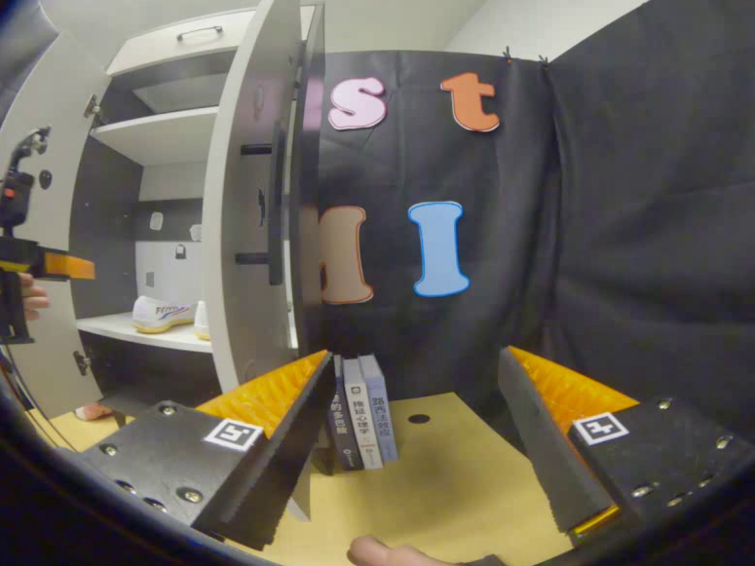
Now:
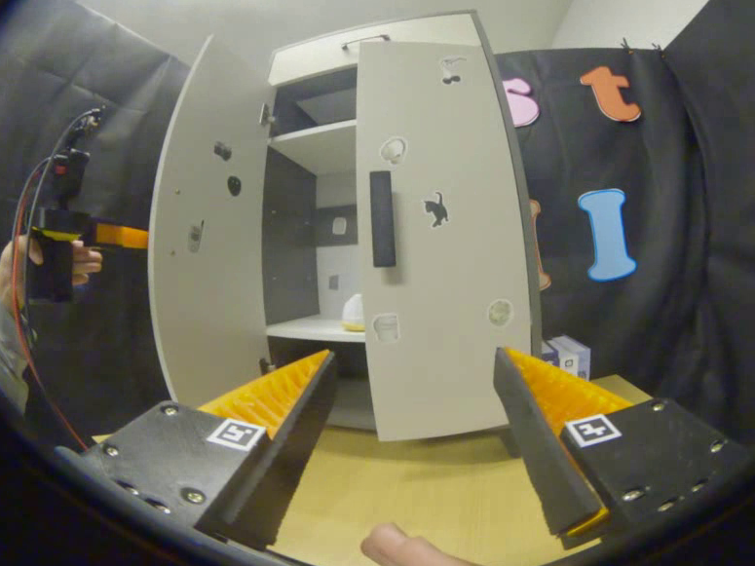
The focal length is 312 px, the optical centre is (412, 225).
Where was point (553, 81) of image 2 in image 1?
[412, 83]
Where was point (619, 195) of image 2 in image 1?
[455, 208]
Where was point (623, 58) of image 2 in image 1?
[498, 67]
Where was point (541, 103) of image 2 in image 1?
[389, 106]
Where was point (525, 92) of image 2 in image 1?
[377, 92]
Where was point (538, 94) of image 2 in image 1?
[390, 95]
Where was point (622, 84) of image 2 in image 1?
[487, 93]
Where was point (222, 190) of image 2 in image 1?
[44, 184]
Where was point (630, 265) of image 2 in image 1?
[462, 282]
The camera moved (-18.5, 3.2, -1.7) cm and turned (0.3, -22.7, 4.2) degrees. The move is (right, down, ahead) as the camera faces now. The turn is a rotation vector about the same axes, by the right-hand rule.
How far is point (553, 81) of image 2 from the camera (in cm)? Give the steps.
Match in image 1: (412, 83)
Lens distortion: too large to triangulate
Estimated depth ≈ 100.1 cm
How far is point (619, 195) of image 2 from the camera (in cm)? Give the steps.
Match in image 1: (455, 208)
Lens distortion: too large to triangulate
Estimated depth ≈ 87.3 cm
